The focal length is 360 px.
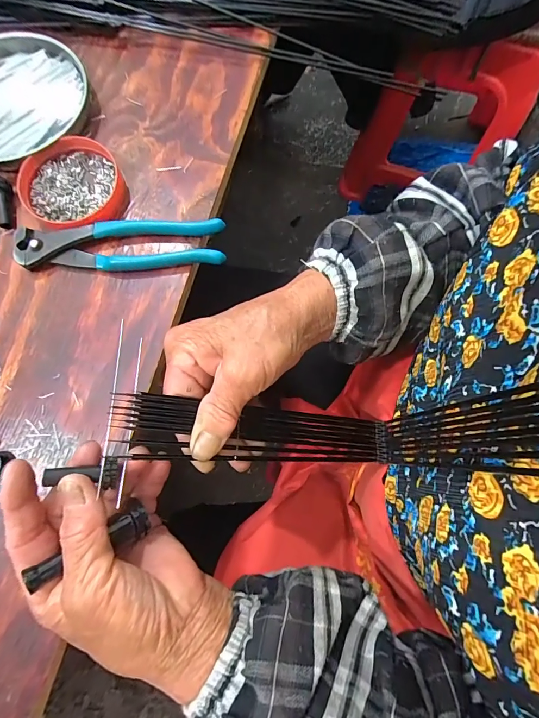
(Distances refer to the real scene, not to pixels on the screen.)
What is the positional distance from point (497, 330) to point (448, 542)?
0.110 metres

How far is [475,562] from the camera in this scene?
0.169 metres

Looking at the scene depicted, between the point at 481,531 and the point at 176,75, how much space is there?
1.397ft

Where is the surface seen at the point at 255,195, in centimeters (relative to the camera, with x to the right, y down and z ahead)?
(-4.3, -51.3, 113.8)

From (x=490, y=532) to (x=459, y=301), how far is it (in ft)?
0.423

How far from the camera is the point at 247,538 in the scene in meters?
0.430

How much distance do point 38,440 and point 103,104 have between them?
301 mm

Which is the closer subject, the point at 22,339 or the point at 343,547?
the point at 22,339

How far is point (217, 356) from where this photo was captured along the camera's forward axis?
219mm

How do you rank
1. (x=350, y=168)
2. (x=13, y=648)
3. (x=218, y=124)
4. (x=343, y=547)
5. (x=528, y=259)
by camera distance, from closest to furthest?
(x=528, y=259), (x=13, y=648), (x=218, y=124), (x=343, y=547), (x=350, y=168)

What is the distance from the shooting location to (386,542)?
12.18 inches

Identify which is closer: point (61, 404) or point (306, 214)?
point (61, 404)

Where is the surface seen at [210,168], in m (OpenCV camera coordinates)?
(-0.051, -0.166, 0.317)

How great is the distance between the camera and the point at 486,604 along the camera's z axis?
16.2 centimetres

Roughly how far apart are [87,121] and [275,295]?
0.260 meters

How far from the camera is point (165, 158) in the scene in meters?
0.319

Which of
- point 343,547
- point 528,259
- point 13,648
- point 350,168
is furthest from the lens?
point 350,168

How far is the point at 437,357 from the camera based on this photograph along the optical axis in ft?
0.824

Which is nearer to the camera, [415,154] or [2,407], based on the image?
[2,407]

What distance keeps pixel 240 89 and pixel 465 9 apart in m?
0.526

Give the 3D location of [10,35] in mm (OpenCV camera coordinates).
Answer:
(-240, -300, 337)

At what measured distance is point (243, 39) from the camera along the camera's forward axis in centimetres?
34.7

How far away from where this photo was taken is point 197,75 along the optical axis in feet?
1.112
